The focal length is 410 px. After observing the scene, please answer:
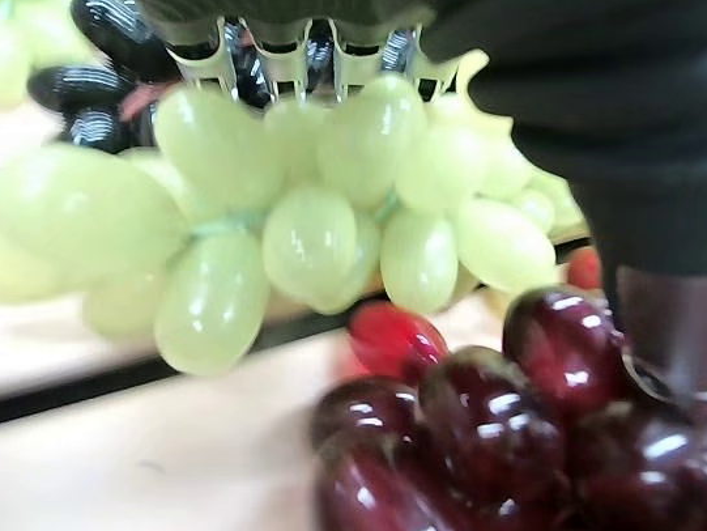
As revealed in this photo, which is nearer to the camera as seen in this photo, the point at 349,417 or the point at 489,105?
the point at 489,105

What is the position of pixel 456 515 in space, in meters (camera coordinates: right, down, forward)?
(0.019, 0.046, 0.075)

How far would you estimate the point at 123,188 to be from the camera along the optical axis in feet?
0.321

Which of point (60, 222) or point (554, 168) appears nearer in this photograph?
point (554, 168)

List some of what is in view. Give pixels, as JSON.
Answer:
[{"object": "red grapes", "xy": [503, 432]}]

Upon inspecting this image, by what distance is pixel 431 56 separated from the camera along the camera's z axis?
63 mm

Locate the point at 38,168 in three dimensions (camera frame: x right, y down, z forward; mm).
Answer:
(-70, -22, 90)

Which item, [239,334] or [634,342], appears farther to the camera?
[239,334]

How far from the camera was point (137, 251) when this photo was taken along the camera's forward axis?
10.2cm

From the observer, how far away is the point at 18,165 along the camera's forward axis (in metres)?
0.090

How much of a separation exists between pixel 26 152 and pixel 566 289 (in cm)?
13.0

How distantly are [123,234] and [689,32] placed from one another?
0.351 ft

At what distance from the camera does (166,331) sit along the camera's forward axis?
0.101 m

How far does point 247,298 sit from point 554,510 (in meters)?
0.082

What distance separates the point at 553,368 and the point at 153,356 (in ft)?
0.334

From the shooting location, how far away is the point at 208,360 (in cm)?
10.3

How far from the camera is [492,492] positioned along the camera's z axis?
7.8cm

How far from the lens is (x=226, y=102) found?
10.7 centimetres
